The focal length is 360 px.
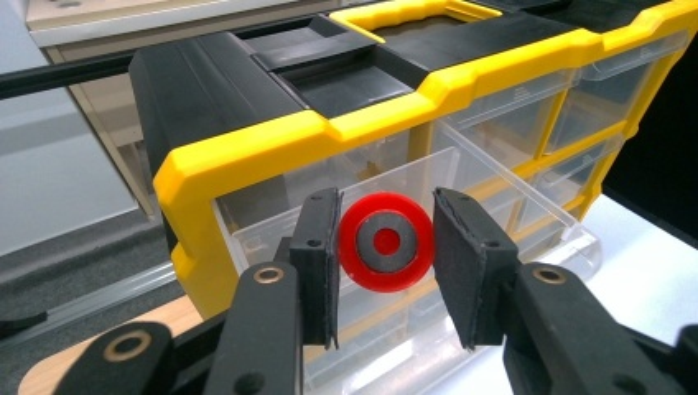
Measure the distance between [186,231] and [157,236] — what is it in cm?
143.3

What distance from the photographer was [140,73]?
204 millimetres

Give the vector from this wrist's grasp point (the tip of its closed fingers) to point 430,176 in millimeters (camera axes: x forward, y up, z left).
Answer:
(67, 18, -31)

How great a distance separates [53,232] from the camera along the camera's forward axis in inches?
50.81

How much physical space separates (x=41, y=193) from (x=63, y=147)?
0.190m

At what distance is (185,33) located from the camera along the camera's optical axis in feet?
3.713

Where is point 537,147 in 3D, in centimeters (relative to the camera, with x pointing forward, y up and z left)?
(28.0, 4.0, -14.8)

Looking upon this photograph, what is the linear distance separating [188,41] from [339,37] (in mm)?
100

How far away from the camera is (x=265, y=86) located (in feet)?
0.584

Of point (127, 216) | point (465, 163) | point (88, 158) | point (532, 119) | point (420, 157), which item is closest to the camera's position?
point (465, 163)

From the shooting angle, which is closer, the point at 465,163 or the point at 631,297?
the point at 465,163

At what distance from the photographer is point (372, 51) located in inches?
8.61

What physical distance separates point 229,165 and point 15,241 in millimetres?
1582

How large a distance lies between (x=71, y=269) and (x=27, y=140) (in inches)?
18.73

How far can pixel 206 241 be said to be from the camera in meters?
0.150

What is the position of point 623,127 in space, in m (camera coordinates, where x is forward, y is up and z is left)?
(0.337, 0.067, -0.260)

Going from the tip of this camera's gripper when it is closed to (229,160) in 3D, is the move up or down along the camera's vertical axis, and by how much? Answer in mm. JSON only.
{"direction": "up", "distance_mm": 22}

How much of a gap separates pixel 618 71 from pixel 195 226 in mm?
285

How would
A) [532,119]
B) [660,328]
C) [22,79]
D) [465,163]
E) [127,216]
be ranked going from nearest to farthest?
[465,163] < [532,119] < [660,328] < [22,79] < [127,216]

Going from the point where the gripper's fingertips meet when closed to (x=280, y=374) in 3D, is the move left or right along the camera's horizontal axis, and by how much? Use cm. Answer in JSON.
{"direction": "left", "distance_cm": 1.9}

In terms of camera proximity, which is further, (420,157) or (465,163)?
(420,157)

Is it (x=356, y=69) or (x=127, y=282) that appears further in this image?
(x=127, y=282)

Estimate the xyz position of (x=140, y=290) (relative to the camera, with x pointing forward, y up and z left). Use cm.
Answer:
(121.2, -31.7, 71.3)

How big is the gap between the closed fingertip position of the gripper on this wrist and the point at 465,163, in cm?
8.4

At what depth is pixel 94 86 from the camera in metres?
1.111

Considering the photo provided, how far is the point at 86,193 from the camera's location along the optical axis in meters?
1.268

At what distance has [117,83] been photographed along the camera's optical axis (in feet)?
3.730
